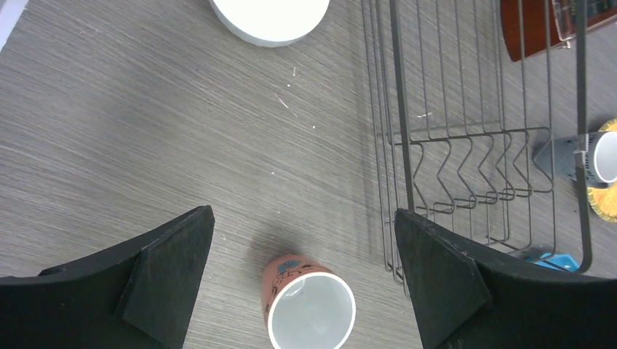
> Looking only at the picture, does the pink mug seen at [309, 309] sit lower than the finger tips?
Yes.
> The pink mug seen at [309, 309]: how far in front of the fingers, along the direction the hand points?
Roughly 17 millimetres.
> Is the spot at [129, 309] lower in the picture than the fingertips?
Yes.
